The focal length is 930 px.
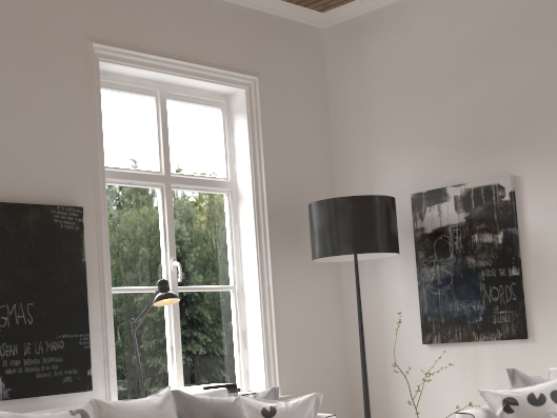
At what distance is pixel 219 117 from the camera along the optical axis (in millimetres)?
5751

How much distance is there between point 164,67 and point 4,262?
1.54 meters

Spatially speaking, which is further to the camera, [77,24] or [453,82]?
[453,82]

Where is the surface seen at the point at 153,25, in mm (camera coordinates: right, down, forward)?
(-688, -1003, 5200)

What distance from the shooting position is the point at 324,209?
203 inches

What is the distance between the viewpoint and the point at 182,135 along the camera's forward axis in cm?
551

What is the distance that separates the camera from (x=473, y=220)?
17.5ft

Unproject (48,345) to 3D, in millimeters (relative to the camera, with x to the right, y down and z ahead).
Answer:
(-1084, 647, 4388)

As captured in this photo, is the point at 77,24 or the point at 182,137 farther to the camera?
the point at 182,137

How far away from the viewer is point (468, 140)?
5.42 metres

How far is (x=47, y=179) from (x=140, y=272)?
0.84 meters

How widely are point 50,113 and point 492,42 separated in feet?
8.15

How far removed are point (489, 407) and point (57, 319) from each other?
205cm

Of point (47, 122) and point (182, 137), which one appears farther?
point (182, 137)

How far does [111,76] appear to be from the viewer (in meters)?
5.17

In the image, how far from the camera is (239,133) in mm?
5715

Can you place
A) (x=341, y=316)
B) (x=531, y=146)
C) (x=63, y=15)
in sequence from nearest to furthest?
1. (x=63, y=15)
2. (x=531, y=146)
3. (x=341, y=316)

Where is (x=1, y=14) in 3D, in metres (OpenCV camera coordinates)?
(-1.32, -0.93, 4.53)

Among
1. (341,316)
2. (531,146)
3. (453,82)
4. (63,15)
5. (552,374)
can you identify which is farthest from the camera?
(341,316)

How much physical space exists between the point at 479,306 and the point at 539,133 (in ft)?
3.34

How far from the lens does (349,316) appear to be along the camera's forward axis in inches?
235

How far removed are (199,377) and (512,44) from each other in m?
2.58

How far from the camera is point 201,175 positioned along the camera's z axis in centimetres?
556
